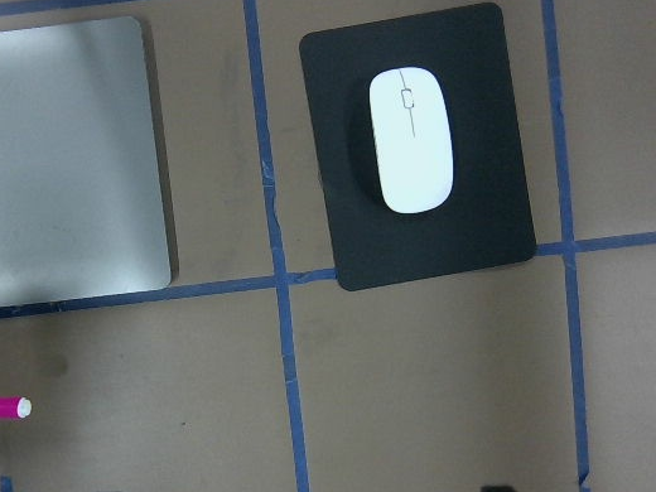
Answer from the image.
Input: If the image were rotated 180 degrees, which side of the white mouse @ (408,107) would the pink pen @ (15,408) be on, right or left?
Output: right
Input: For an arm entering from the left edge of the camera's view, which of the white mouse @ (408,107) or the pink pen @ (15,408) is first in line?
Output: the pink pen
